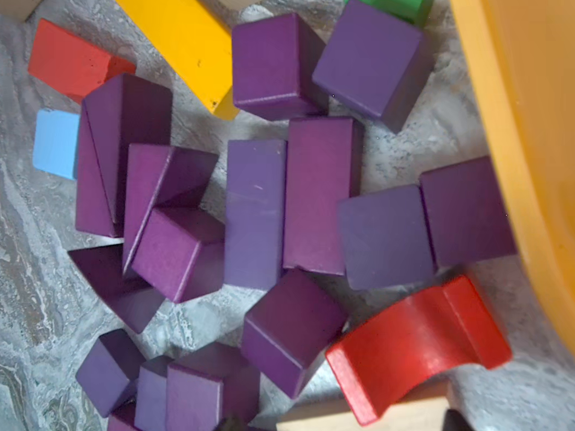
depth from camera for point (488, 379)
Answer: Point (488, 379) sits about 13.1 centimeters away.
What's the z-distance of point (138, 297) from the camera?
Answer: Roughly 18.8 centimeters.
How much distance separates the camera from point (208, 223)?
Answer: Roughly 17.8 centimeters.
What's the camera's distance to point (552, 7)?
Answer: Looks like 11.7 centimeters.
Point (531, 240) — depth?
Answer: Maybe 6.9 centimeters.
What's farther from the viewpoint: point (52, 365) or point (428, 40)?
Answer: Point (52, 365), it's more distant.
Find the real distance, not the image one, between point (552, 7) and point (531, 240).
Answer: Straight line: 9.5 centimeters.
